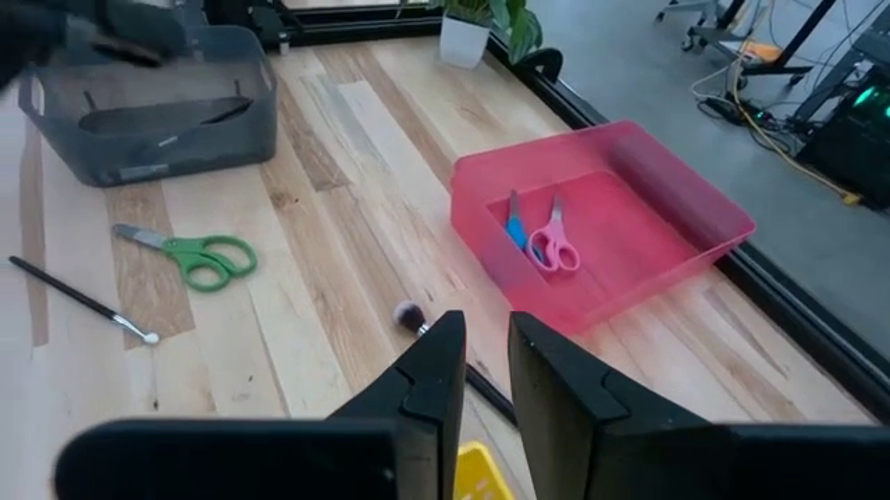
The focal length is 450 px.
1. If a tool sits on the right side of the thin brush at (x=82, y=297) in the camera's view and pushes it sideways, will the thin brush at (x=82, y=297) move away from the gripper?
yes
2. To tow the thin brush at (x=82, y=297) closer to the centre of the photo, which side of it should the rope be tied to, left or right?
right
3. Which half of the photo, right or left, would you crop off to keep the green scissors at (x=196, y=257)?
right
